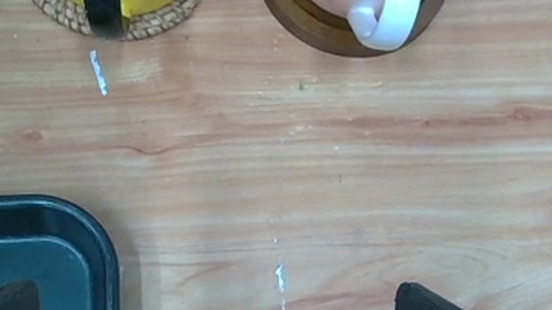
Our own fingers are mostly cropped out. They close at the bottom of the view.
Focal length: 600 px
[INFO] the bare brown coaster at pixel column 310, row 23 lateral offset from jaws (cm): 4.4 right
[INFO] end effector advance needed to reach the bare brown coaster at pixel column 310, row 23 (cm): 20.5
